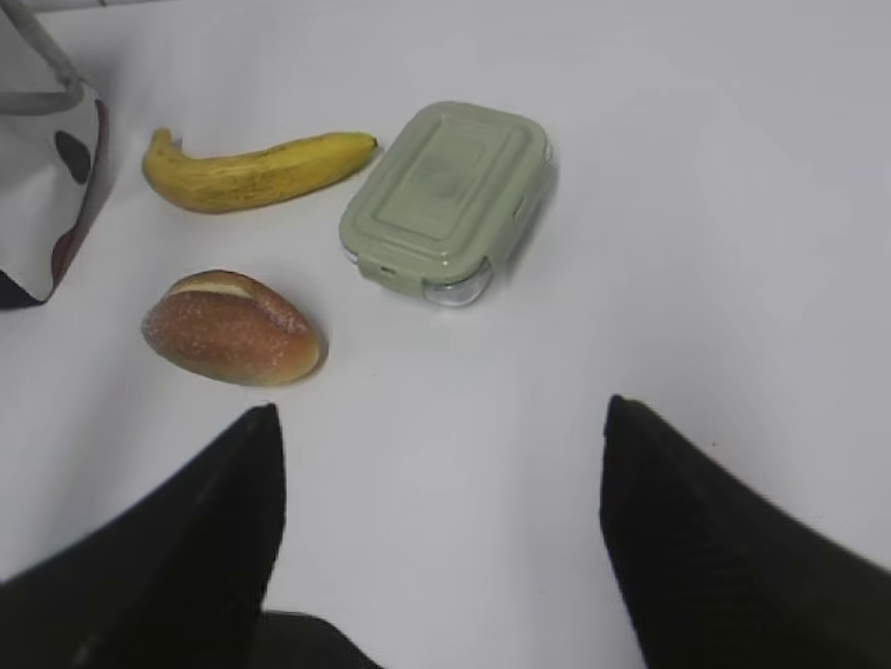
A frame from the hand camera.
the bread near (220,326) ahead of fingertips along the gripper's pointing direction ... 26 cm
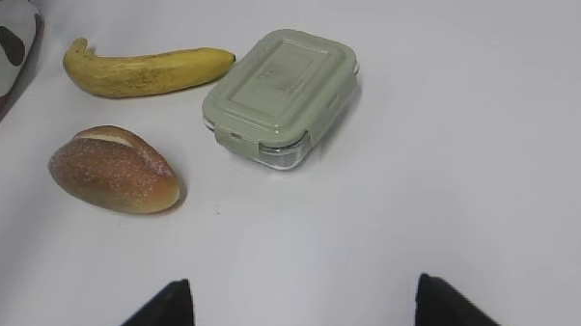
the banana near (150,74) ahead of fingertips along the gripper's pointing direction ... 40 cm
